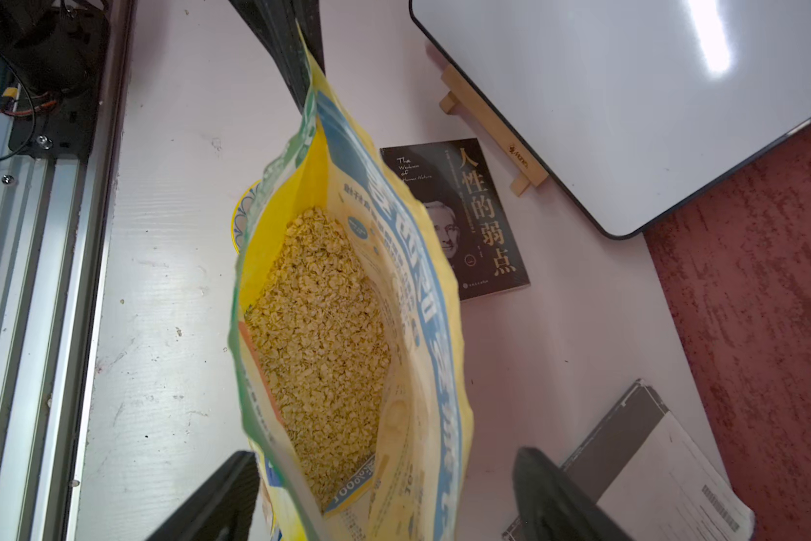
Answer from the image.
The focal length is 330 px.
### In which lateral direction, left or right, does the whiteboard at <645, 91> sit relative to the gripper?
right

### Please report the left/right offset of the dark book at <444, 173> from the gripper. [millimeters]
right by 80 mm

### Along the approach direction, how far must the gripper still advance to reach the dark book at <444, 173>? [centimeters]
39.4 cm

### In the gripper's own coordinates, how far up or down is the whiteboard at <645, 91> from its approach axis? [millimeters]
up by 101 mm

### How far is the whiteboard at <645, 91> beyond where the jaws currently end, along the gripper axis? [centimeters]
33.3 cm

